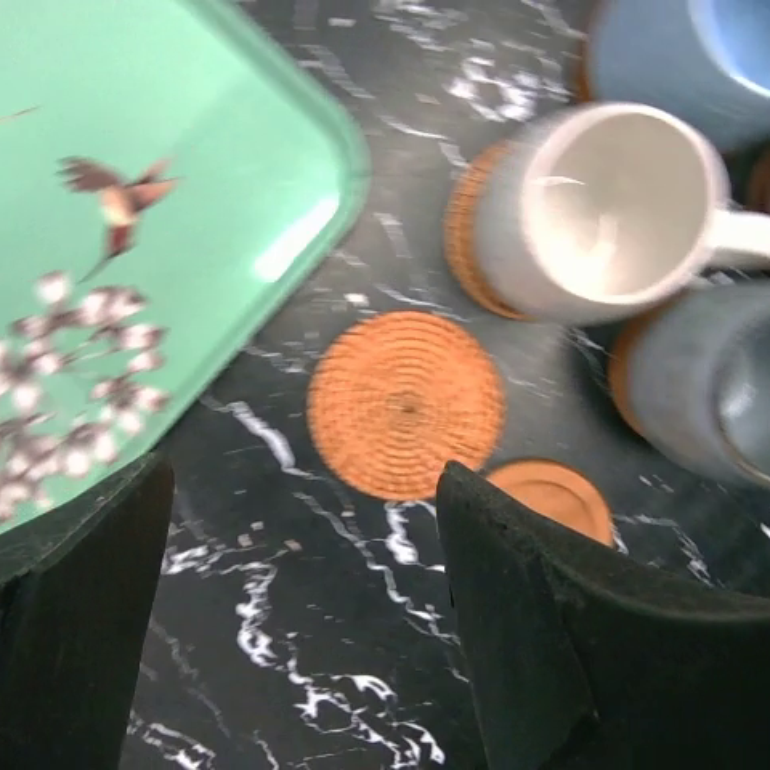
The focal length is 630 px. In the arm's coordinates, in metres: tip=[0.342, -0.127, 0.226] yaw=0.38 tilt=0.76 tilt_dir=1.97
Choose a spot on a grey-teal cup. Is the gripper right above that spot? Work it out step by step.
Grey-teal cup: at (724, 380)
Spot straight below the gripper: (312, 383)
Error right in the image: about 0.170 m
Error up in the image: about 0.011 m
Image right, in the arm's axes = (cos(yaw), sin(yaw)) = (cos(0.38), sin(0.38)) = (0.929, 0.371)
Image up, in the arm's axes = (-sin(yaw), cos(yaw)) = (-0.371, 0.929)
Move = error right * image right + error up * image up = 0.170 * (0.929, 0.371) + 0.011 * (-0.371, 0.929) = (0.154, 0.073) m
New position = tip + move = (0.342, -0.127) + (0.154, 0.073) = (0.496, -0.054) m
Length of the move = sqrt(0.154^2 + 0.073^2) = 0.170 m
Lined up (within 0.02 m)? 0.170 >= 0.02, so no
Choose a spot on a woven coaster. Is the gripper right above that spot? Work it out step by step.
Woven coaster: at (456, 217)
Spot straight below the gripper: (312, 383)
Error right in the image: about 0.077 m
Error up in the image: about 0.091 m
Image right, in the arm's axes = (cos(yaw), sin(yaw)) = (cos(0.38), sin(0.38)) = (0.929, 0.371)
Image up, in the arm's axes = (-sin(yaw), cos(yaw)) = (-0.371, 0.929)
Move = error right * image right + error up * image up = 0.077 * (0.929, 0.371) + 0.091 * (-0.371, 0.929) = (0.038, 0.113) m
New position = tip + move = (0.342, -0.127) + (0.038, 0.113) = (0.380, -0.014) m
Length of the move = sqrt(0.038^2 + 0.113^2) = 0.119 m
Lined up (within 0.02 m)? 0.119 >= 0.02, so no
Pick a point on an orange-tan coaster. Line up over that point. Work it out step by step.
Orange-tan coaster: at (406, 397)
Spot straight below the gripper: (312, 383)
Error right in the image: about 0.053 m
Error up in the image: about -0.008 m
Image right, in the arm's axes = (cos(yaw), sin(yaw)) = (cos(0.38), sin(0.38)) = (0.929, 0.371)
Image up, in the arm's axes = (-sin(yaw), cos(yaw)) = (-0.371, 0.929)
Move = error right * image right + error up * image up = 0.053 * (0.929, 0.371) + (-0.008) * (-0.371, 0.929) = (0.052, 0.012) m
New position = tip + move = (0.342, -0.127) + (0.052, 0.012) = (0.394, -0.115) m
Length of the move = sqrt(0.052^2 + 0.012^2) = 0.053 m
Lined up before the move (within 0.02 m)? 0.053 >= 0.02, so no
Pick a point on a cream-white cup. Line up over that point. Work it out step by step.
Cream-white cup: at (602, 209)
Spot straight below the gripper: (312, 383)
Error right in the image: about 0.145 m
Error up in the image: about 0.091 m
Image right, in the arm's axes = (cos(yaw), sin(yaw)) = (cos(0.38), sin(0.38)) = (0.929, 0.371)
Image up, in the arm's axes = (-sin(yaw), cos(yaw)) = (-0.371, 0.929)
Move = error right * image right + error up * image up = 0.145 * (0.929, 0.371) + 0.091 * (-0.371, 0.929) = (0.101, 0.138) m
New position = tip + move = (0.342, -0.127) + (0.101, 0.138) = (0.443, 0.011) m
Length of the move = sqrt(0.101^2 + 0.138^2) = 0.171 m
Lined up before the move (within 0.02 m)? 0.171 >= 0.02, so no
